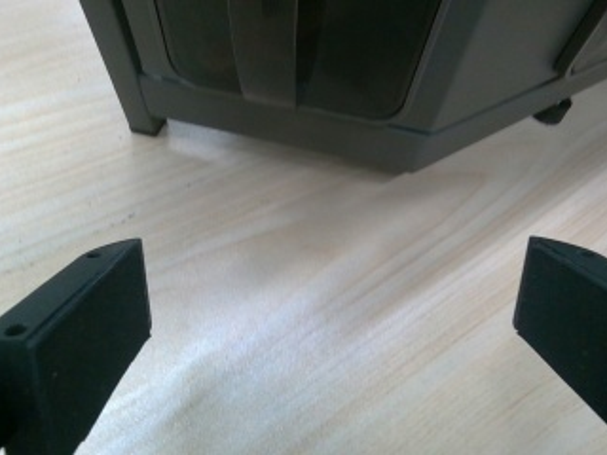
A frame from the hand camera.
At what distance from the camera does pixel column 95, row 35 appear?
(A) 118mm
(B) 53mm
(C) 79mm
(A) 118mm

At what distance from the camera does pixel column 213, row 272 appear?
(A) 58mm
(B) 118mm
(B) 118mm

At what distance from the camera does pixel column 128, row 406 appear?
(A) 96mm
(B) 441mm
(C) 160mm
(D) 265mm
(A) 96mm

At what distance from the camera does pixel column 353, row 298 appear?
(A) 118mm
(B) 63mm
(A) 118mm

